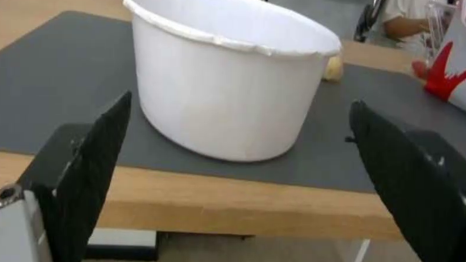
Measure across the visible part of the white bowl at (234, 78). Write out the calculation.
Real size ≈ 17.5 cm
Opposite edges: (134, 45), (310, 103)
Size in pixels = √((310 - 134)² + (103 - 45)²) = 185 px
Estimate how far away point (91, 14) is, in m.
0.592
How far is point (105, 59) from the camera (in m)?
0.423
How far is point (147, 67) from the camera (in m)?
0.257
